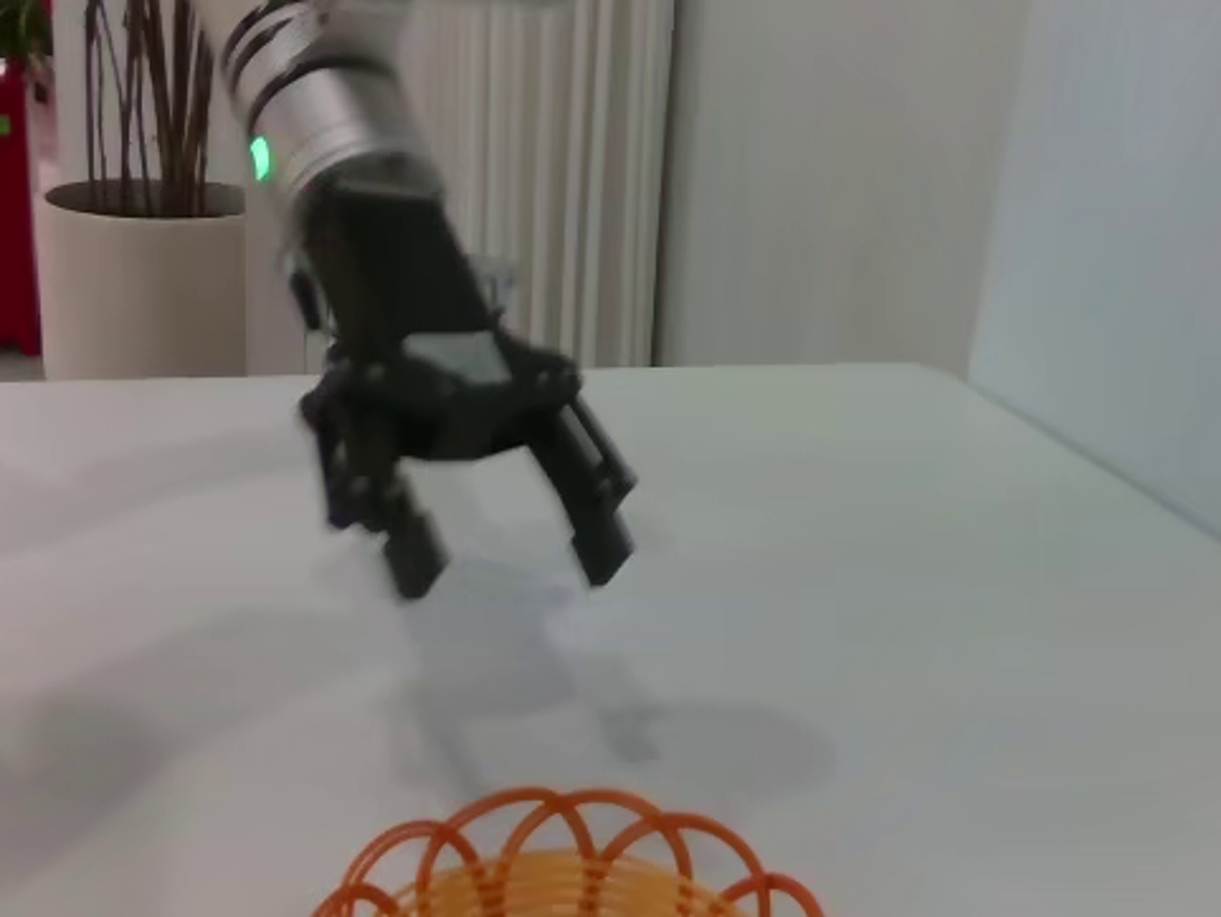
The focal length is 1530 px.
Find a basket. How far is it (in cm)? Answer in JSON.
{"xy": [548, 811], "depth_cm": 41.3}
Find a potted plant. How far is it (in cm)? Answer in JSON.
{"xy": [132, 219], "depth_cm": 223.5}
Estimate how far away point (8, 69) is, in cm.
288.0
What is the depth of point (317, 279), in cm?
48.4
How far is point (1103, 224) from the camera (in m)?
0.85
